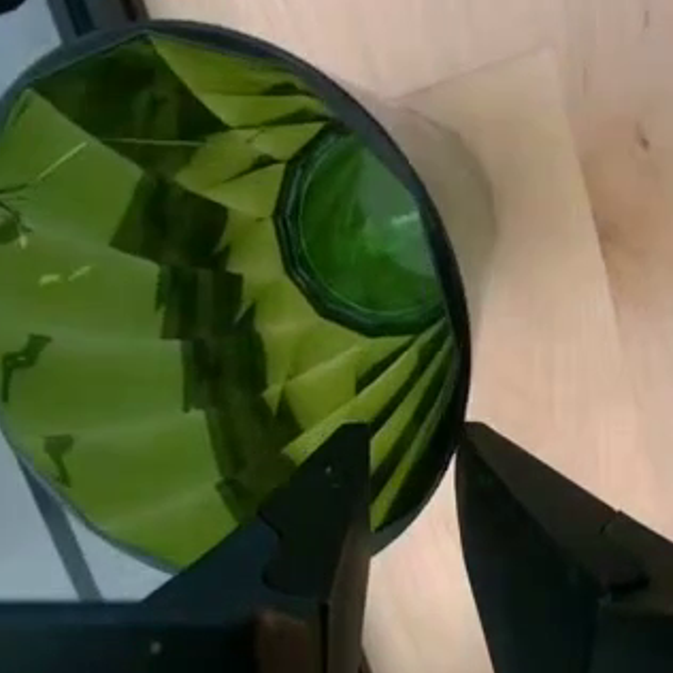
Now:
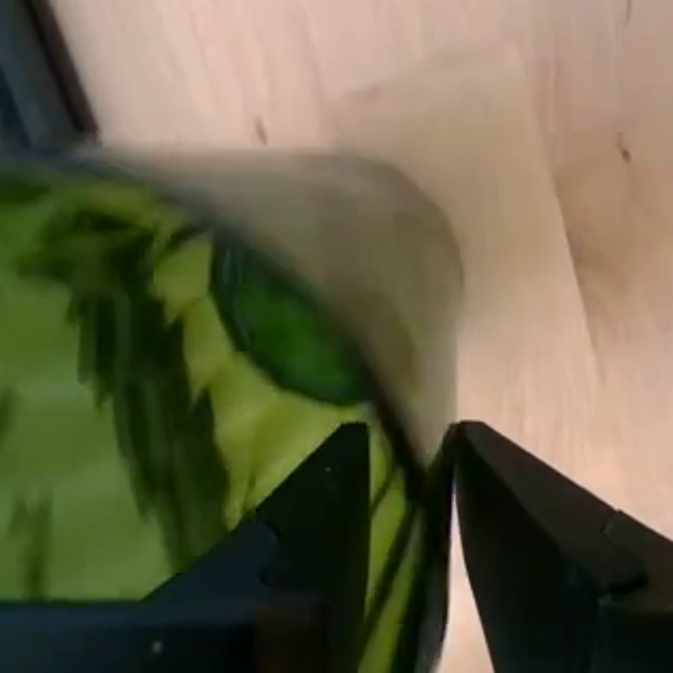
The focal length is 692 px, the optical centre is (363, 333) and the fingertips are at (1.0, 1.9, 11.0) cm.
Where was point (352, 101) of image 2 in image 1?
[408, 97]
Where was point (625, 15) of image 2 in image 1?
[643, 23]
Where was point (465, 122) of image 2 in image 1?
[505, 115]
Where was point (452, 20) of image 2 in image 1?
[495, 29]
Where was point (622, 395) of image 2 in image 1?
[639, 355]
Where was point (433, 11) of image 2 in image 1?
[479, 23]
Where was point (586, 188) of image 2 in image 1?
[609, 172]
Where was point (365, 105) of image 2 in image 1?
[419, 100]
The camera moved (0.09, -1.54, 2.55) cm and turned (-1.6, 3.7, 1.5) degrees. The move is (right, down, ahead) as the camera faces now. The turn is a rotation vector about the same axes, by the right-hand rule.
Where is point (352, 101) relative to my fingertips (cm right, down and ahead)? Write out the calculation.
In image 1: (408, 97)
Lens distortion: small
Without the rotation = (408, 97) rotated by (1.6, -3.7, -1.5) degrees = (357, 75)
Shift in y = 75 − 101 = -26 px
Pixels from centre = 75 − 333 = -258 px
Depth = (focal length × move down − pixels from centre × move ahead) / shift = (692 × (-1.54) − (-258) × 2.55) / (-26) = (-1065.68 − (-657.9)) / (-26) = -407.78 / (-26) = 15.7 cm
Right of the camera = (x − centre x) × depth / focal length = (352 − 363) × 15.7 / 692 = -0.2 cm
Down from the camera = (y − centre y) × depth / focal length = (101 − 333) × 15.7 / 692 = -5.3 cm
Offset = (right, down, depth) − fingertips = (-0.2, -5.3, 15.7) − (1.0, 1.9, 11.0) = (-1.2, -7.2, 4.7) cm
Between the fingers? no
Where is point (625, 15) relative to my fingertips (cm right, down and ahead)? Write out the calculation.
In image 1: (643, 23)
Lens distortion: small
Without the rotation = (643, 23) rotated by (1.6, -3.7, -1.5) degrees = (587, 0)
Shift in x = 587 − 625 = -38 px
Pixels from centre = 587 − 363 = 224 px
Depth = (focal length × move right − pixels from centre × move ahead) / shift = (692 × 0.09 − 224 × 2.55) / (-38) = (62.28 − 571.2) / (-38) = -508.92 / (-38) = 13.4 cm
Right of the camera = (x − centre x) × depth / focal length = (625 − 363) × 13.4 / 692 = 5.1 cm
Down from the camera = (y − centre y) × depth / focal length = (15 − 333) × 13.4 / 692 = -6.2 cm
Offset = (right, down, depth) − fingertips = (5.1, -6.2, 13.4) − (1.0, 1.9, 11.0) = (4.1, -8.1, 2.4) cm
Between the fingers? no
